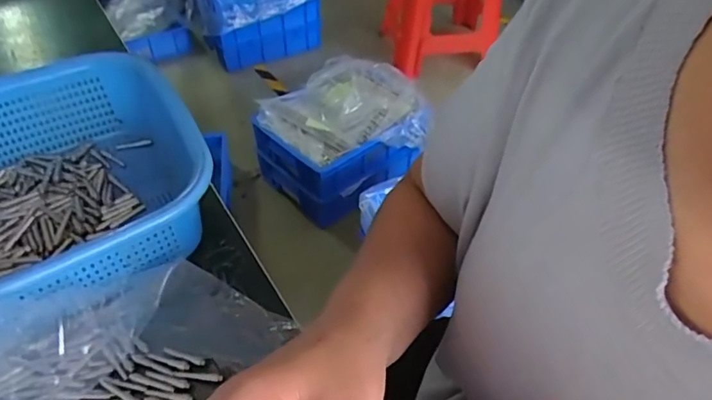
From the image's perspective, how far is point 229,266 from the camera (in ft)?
1.184

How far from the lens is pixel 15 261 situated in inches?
13.75

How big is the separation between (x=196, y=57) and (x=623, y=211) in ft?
7.855

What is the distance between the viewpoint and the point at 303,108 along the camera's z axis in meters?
1.440

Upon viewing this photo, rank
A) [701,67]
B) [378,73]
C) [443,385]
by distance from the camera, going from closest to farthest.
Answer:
[701,67], [443,385], [378,73]

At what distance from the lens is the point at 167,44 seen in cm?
236.6

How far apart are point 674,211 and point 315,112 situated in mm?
1300

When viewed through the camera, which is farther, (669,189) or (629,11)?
(629,11)

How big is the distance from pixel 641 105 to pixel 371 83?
1.278 metres

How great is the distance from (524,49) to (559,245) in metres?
0.102

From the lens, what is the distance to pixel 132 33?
2.407 metres

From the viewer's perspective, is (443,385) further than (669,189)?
Yes

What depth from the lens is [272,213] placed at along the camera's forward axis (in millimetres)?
1502

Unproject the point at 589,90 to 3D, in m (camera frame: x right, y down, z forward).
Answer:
(0.103, -0.049, 0.225)

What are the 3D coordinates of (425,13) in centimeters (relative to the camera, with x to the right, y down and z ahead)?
(23.2, -62.4, 170.3)

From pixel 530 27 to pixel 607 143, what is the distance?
0.079 metres

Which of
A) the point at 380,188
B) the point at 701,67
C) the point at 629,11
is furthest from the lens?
the point at 380,188

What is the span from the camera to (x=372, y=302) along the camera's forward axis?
0.274m

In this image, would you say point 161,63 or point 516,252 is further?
point 161,63

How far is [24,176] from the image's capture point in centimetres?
41.1

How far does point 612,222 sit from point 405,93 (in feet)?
4.025

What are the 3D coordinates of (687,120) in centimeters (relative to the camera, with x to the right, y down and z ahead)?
(11.8, -2.8, 18.2)

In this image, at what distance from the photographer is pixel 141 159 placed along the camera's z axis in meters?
0.435
